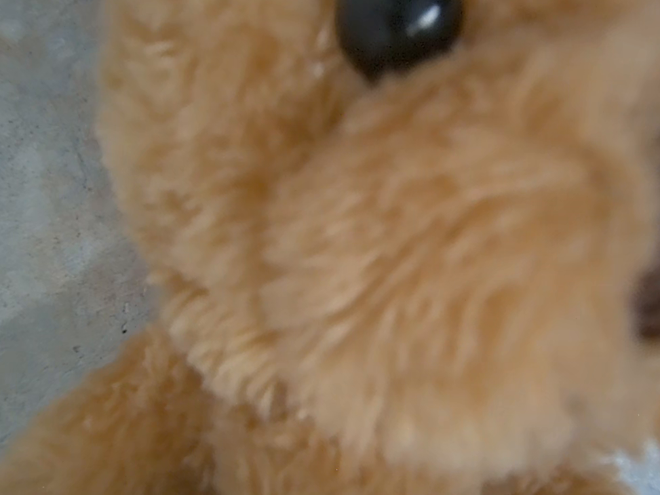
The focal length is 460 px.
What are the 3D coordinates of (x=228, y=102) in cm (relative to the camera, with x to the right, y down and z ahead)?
(-1.4, -1.8, 6.3)

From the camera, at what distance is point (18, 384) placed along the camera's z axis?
0.426 ft

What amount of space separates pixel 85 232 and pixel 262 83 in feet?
0.302

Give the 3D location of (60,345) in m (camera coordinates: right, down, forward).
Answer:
(-0.076, 0.026, 0.130)

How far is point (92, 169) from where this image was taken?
0.422ft

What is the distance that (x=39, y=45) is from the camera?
4.93 inches

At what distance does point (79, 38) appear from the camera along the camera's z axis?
126 mm

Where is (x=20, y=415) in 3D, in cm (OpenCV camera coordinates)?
(-8.8, 4.5, 13.0)

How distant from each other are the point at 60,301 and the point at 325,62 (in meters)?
0.110

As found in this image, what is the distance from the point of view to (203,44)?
63 mm

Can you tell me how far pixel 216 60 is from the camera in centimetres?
6.3

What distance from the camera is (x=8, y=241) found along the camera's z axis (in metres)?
0.127

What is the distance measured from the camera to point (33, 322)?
0.129m

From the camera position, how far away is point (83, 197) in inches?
5.07
